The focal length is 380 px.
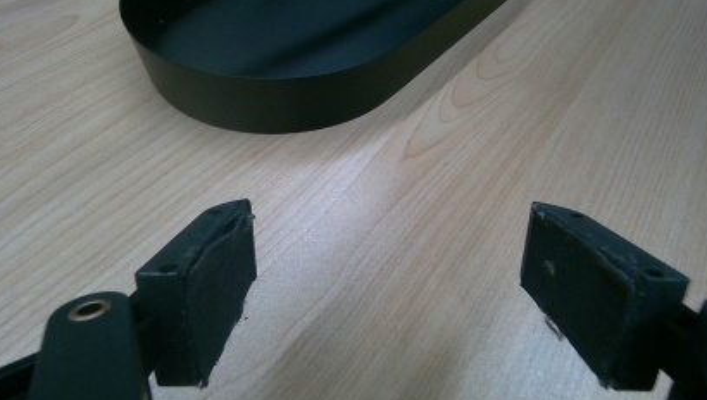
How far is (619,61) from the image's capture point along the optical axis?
8.66 inches

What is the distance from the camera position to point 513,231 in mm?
148

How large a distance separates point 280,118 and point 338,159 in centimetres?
3.2

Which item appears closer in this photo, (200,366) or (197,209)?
(200,366)

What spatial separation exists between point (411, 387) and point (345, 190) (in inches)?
3.06

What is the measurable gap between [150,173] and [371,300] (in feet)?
0.35

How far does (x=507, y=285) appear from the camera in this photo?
0.442 ft

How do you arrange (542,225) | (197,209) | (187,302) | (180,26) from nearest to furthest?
1. (187,302)
2. (542,225)
3. (197,209)
4. (180,26)

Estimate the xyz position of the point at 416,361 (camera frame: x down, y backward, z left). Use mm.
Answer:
(51, -119, -20)

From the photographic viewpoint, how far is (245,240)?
0.09 m

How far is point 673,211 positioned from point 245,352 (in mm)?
179

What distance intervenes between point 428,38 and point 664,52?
155 millimetres

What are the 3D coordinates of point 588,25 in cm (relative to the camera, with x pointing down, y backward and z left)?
(-11.4, -24.3, -15.4)

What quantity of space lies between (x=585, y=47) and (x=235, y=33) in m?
0.21

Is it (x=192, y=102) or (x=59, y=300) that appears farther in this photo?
(x=192, y=102)

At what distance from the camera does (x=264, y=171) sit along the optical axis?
16.2 cm

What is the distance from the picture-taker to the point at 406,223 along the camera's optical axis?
0.15 m

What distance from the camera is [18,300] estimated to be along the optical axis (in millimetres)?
125

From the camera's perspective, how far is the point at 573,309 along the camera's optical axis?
0.250 ft

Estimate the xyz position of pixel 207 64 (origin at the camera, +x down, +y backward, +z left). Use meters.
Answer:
(-0.073, -0.201, 0.078)

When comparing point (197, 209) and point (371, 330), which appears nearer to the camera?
point (371, 330)

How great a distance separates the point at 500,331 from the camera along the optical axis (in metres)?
0.12

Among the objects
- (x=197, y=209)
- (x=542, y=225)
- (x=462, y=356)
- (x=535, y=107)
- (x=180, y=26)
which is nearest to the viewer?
(x=542, y=225)
